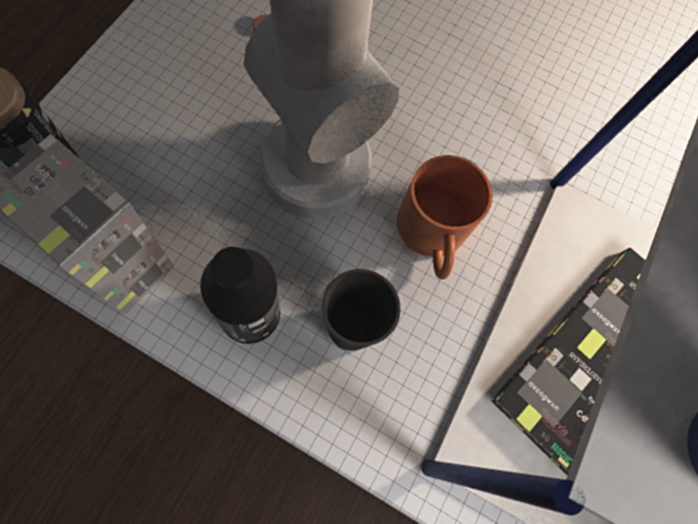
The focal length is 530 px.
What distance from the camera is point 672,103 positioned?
66.0 cm

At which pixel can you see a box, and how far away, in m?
[80,224], 0.383 m

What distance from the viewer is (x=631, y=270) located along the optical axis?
55.6cm

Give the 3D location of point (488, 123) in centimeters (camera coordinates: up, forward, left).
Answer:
(16.3, 62.8, -16.3)

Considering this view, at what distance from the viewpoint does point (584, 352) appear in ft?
1.72

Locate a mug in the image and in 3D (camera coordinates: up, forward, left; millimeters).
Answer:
[446, 203], at (64, 585, -106)

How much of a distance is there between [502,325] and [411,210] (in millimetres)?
151

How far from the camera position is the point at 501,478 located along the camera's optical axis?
1.008 feet

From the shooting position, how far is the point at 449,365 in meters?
0.53

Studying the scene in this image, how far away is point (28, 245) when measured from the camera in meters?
0.53

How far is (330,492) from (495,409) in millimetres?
927

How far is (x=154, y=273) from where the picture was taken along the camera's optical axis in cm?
50.9

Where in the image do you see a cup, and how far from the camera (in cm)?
[359, 309], 53.8 cm

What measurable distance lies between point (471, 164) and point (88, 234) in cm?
34.6

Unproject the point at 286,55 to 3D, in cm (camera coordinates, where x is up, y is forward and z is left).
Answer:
(14.5, 37.2, 4.4)

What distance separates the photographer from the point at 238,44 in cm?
63.2

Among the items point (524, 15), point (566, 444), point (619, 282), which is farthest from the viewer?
point (524, 15)

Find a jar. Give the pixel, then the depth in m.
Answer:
(1, 113), 0.428 m

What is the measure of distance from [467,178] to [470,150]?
8.8 centimetres

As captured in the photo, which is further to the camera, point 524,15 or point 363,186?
point 524,15
